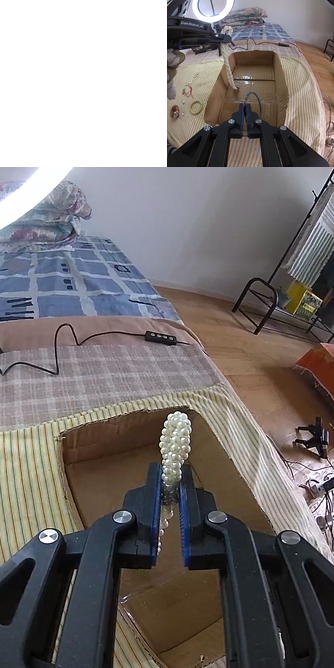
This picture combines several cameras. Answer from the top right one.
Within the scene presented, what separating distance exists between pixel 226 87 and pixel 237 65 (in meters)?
0.12

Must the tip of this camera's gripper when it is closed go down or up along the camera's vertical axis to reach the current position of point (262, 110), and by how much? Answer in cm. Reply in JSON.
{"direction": "down", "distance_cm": 2.8}

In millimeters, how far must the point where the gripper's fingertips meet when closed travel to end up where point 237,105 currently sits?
88

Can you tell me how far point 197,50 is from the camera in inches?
18.98

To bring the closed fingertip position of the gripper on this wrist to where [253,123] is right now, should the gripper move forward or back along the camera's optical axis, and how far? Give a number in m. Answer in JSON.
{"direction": "back", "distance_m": 0.052}

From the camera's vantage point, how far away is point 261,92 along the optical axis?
0.23 m

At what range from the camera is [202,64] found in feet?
1.25

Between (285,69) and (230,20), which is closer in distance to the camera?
(285,69)

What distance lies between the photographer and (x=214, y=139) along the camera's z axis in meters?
0.06

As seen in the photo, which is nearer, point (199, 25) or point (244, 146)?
point (199, 25)

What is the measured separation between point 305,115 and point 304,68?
20.2 centimetres

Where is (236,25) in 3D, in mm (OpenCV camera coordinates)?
(-176, -831, 897)

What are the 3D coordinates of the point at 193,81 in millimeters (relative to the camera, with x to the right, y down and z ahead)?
(-268, -12, 303)

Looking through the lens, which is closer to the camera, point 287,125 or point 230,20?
point 287,125

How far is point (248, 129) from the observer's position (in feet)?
0.23

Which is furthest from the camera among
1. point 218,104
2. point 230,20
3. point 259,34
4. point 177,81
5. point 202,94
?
point 230,20

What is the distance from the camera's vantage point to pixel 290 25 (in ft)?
3.51

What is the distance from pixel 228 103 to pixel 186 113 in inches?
7.08

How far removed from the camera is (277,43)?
1.487 ft

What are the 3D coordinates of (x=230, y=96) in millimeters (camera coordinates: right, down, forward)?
(-60, 40, 229)

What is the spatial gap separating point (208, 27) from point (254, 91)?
199mm

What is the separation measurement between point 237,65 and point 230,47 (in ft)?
0.78

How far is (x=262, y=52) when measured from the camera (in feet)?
0.88

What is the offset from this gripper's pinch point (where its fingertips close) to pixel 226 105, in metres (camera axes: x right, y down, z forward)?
(-0.061, 0.023, 0.083)

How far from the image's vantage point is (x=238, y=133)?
64mm

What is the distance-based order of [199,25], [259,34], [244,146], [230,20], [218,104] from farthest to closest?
[230,20] > [259,34] > [218,104] > [244,146] > [199,25]

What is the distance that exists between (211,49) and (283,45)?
0.49m
